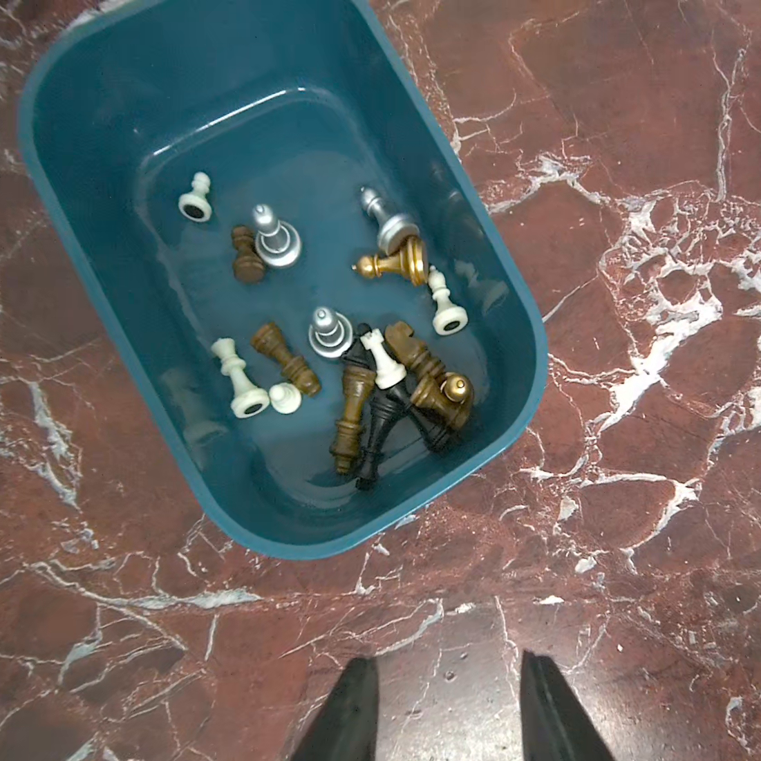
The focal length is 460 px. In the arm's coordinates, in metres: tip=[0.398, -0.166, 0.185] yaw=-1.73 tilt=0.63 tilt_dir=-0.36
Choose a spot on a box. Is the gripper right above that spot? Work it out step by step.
Box: pixel (89, 164)
Where the gripper would land: (406, 556)
Error right in the image ~ -0.158 m
Error up in the image ~ 0.183 m
Image right, in the arm's axes = (cos(yaw), sin(yaw)) = (cos(-1.73), sin(-1.73)) = (-0.159, -0.987)
Image up, in the arm's axes = (-sin(yaw), cos(yaw)) = (0.987, -0.159)
Move = error right * image right + error up * image up = -0.158 * (-0.159, -0.987) + 0.183 * (0.987, -0.159) = (0.206, 0.127) m
Target = tip + move = (0.398, -0.166) + (0.206, 0.127) = (0.604, -0.039) m
Distance to move = sqrt(0.206**2 + 0.127**2) = 0.242 m
Lined up (within 0.02 m)? 0.242 >= 0.02, so no
